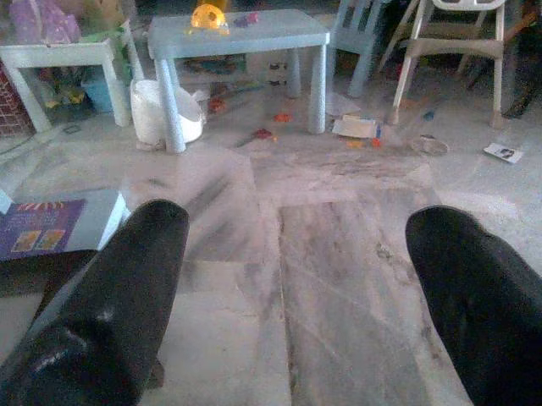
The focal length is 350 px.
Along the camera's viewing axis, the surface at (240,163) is 1.41 meters out.
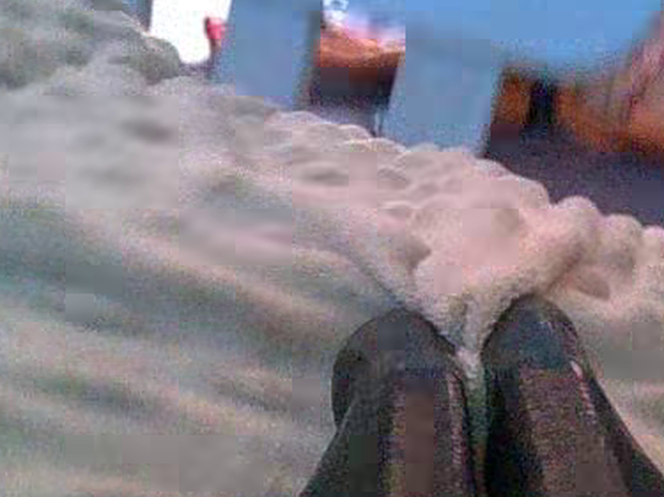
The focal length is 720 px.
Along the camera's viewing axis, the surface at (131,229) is 0.12 meters out.
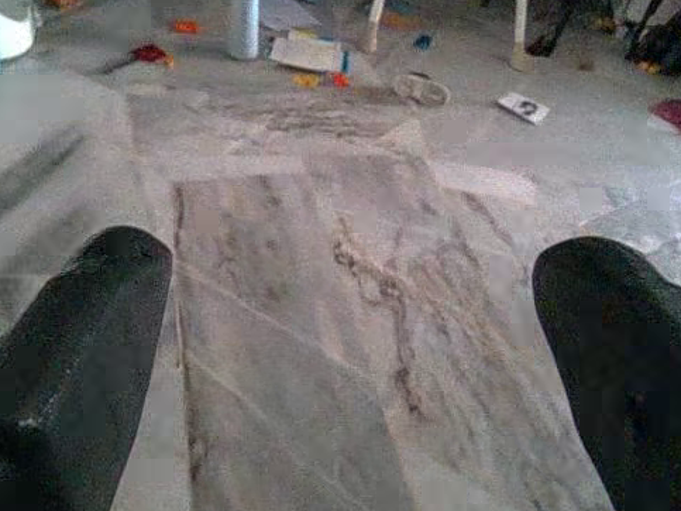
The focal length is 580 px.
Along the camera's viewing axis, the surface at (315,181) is 1.26 meters out.
